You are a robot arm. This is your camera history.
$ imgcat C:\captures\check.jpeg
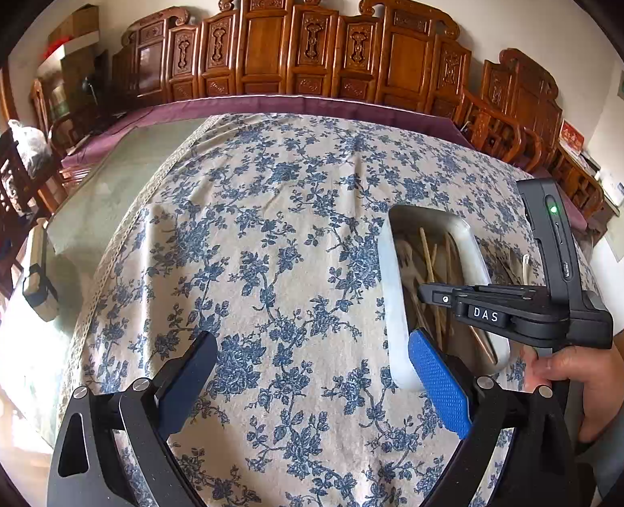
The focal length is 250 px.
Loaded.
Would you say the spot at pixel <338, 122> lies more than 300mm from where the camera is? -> yes
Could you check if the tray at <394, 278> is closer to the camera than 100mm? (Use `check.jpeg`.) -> no
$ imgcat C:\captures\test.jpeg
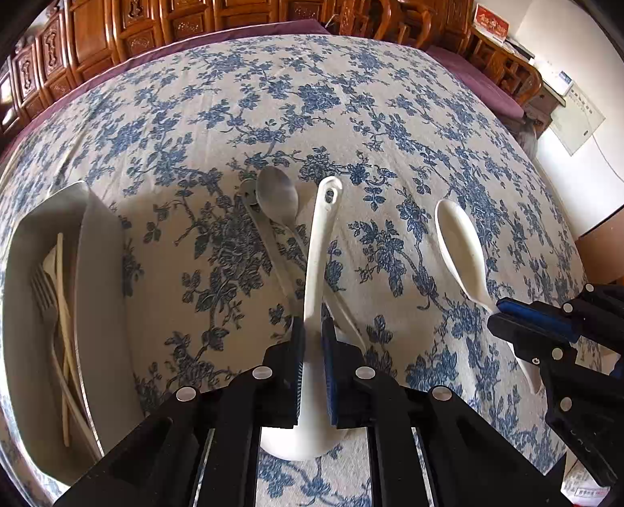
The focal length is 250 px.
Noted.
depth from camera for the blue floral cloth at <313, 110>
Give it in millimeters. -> 232mm
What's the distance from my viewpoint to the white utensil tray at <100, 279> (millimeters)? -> 112mm
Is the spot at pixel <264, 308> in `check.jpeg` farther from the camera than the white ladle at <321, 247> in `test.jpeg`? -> yes
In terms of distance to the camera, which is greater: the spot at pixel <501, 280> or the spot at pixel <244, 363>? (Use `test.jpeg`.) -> the spot at pixel <501, 280>
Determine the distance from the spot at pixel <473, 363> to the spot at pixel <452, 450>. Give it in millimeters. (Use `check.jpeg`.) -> 103mm
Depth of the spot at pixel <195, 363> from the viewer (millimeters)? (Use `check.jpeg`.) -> 88mm
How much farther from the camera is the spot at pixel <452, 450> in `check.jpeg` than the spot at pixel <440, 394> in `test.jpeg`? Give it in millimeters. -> 96mm
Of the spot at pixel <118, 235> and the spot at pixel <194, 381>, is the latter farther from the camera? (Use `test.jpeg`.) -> no
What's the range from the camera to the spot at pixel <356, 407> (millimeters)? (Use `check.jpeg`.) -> 193mm
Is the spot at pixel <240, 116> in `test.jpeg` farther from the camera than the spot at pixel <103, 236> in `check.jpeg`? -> no
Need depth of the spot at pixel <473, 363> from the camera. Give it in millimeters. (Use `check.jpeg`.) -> 217mm
